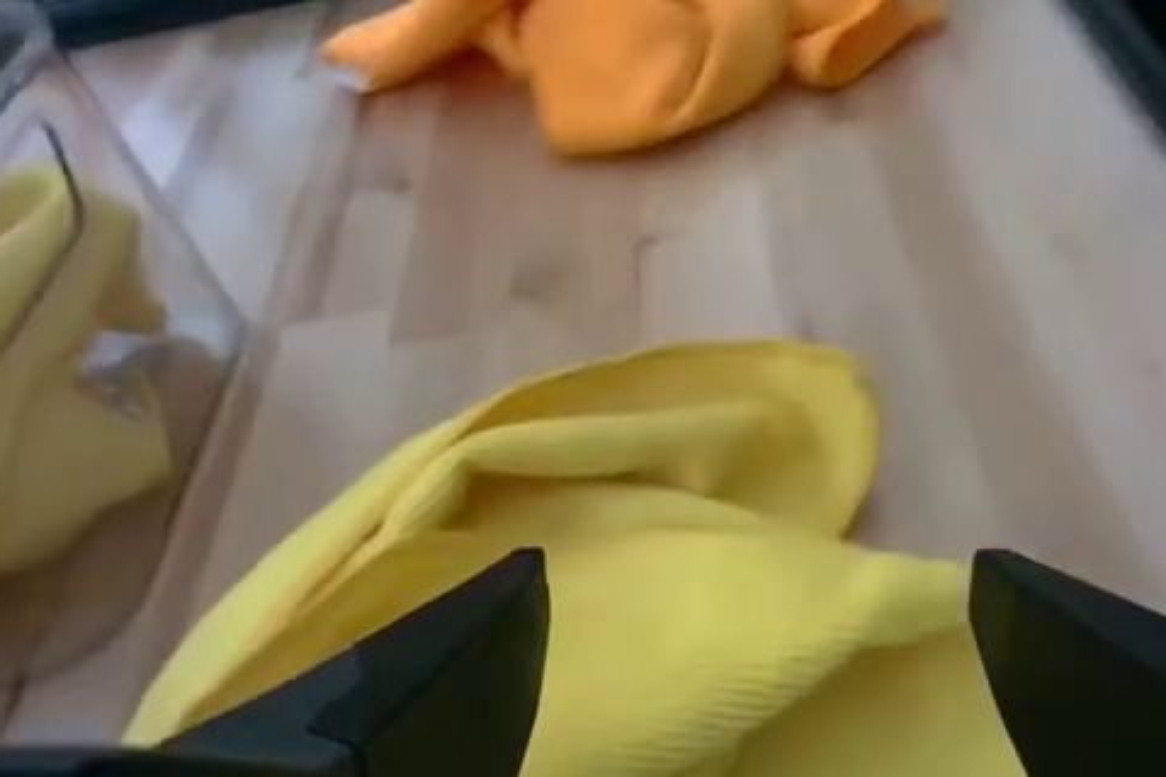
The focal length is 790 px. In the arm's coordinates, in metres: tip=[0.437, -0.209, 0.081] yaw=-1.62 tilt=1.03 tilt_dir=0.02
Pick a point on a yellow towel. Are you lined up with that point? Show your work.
Yellow towel: at (591, 464)
Going straight down, the gripper lands at: (777, 698)
Error right in the image ≈ -0.040 m
Error up in the image ≈ 0.060 m
Image right, in the arm's axes = (cos(yaw), sin(yaw)) = (cos(-1.62), sin(-1.62)) = (-0.049, -0.999)
Image up, in the arm's axes = (-sin(yaw), cos(yaw)) = (0.999, -0.049)
Move = error right · image right + error up · image up = -0.040 · (-0.049, -0.999) + 0.060 · (0.999, -0.049) = (0.062, 0.037) m
Goal = tip + move = (0.437, -0.209) + (0.062, 0.037) = (0.499, -0.172) m
Length of the move = √(0.062² + 0.037²) = 0.072 m
Lined up (within 0.02 m)? 0.072 ≥ 0.02, so no
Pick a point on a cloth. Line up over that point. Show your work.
Cloth: at (30, 457)
Going straight down, the gripper lands at: (777, 698)
Error right in the image ≈ -0.191 m
Error up in the image ≈ 0.072 m
Image right, in the arm's axes = (cos(yaw), sin(yaw)) = (cos(-1.62), sin(-1.62)) = (-0.049, -0.999)
Image up, in the arm's axes = (-sin(yaw), cos(yaw)) = (0.999, -0.049)
Move = error right · image right + error up · image up = -0.191 · (-0.049, -0.999) + 0.072 · (0.999, -0.049) = (0.081, 0.187) m
Goal = tip + move = (0.437, -0.209) + (0.081, 0.187) = (0.518, -0.022) m
Length of the move = √(0.081² + 0.187²) = 0.204 m
Lined up before moving (within 0.02 m)? 0.204 ≥ 0.02, so no
